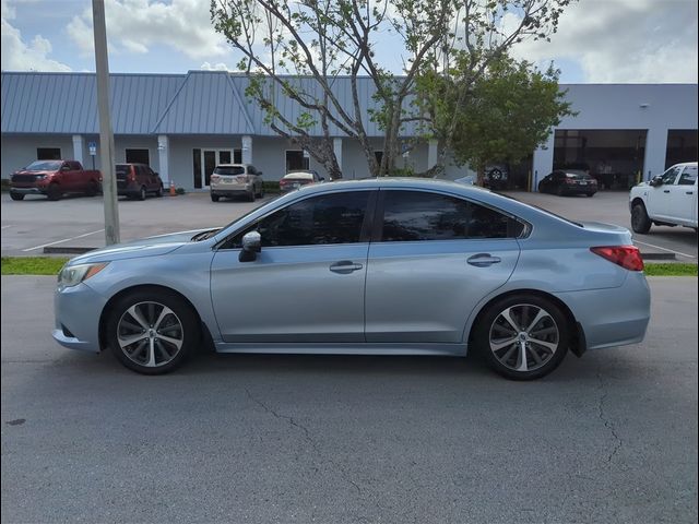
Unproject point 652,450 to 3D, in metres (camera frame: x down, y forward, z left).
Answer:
(1.14, 3.43, -1.83)

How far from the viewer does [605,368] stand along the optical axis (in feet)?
16.1

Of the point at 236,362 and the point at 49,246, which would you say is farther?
the point at 49,246

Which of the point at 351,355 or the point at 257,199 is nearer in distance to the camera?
the point at 351,355

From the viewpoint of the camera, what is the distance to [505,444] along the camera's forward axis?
3496 mm

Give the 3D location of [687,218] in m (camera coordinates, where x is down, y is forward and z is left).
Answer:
(-0.94, 12.32, -7.34)

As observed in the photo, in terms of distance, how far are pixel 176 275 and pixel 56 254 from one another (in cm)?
857

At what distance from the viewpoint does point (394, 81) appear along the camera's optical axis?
9.46 metres

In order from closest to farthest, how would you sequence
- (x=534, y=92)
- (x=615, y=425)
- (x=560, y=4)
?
(x=615, y=425), (x=560, y=4), (x=534, y=92)

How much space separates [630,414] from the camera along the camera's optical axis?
13.0 feet

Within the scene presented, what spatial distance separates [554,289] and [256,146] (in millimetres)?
29169

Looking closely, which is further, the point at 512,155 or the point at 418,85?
the point at 512,155

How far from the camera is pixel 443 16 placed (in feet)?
27.4

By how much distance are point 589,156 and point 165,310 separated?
33.4 meters

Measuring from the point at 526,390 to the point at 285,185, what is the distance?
20.0m

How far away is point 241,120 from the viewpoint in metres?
29.2

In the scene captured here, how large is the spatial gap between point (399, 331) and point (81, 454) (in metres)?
2.34

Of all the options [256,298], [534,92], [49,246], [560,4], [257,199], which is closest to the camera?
[256,298]

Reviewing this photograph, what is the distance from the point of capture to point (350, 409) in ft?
13.1

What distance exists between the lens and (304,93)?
9469 millimetres

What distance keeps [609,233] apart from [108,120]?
24.5ft

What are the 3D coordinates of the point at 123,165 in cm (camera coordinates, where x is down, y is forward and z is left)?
(-448, 2630, 1046)

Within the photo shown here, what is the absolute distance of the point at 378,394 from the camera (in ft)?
14.0
